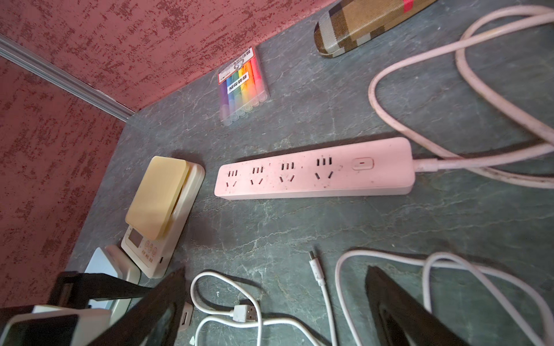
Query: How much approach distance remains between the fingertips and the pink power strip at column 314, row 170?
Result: 12.0 cm.
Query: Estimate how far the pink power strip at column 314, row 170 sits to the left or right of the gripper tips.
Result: Right 4.1 cm.
